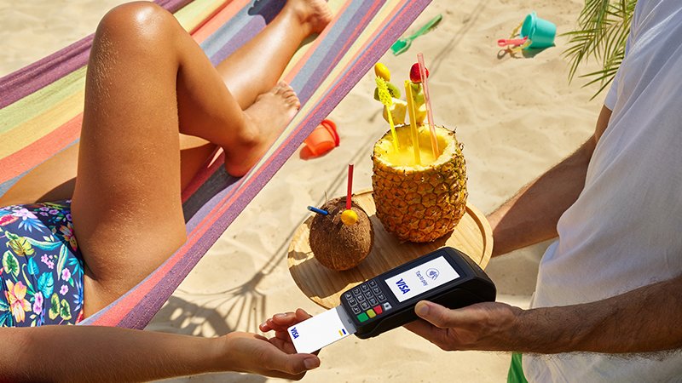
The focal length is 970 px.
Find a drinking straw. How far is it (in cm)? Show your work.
Pixel: (428, 105)
Endpoints: (419, 53), (436, 157)
Apparent size = sqrt((436 - 419)**2 + (157 - 53)**2) = 105 px
Actual size ~ 16.1 cm
Distance from the camera = focal length * actual size / apparent size = 970 * 16.1 / 105 = 148.7 cm
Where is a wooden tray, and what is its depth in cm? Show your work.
Pixel: (380, 254)
Endpoints: (291, 272), (491, 230)
Apparent size = sqrt((491 - 291)**2 + (272 - 230)**2) = 204 px
Actual size ~ 31.9 cm
Distance from the camera = focal length * actual size / apparent size = 970 * 31.9 / 204 = 151.7 cm
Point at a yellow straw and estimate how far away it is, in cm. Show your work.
Pixel: (413, 122)
Endpoints: (407, 80), (419, 164)
Apparent size = sqrt((419 - 407)**2 + (164 - 80)**2) = 85 px
Actual size ~ 13.0 cm
Distance from the camera = focal length * actual size / apparent size = 970 * 13.0 / 85 = 148.4 cm
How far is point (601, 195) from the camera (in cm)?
134.6
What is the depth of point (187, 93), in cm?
192.1
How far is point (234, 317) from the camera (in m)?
2.245
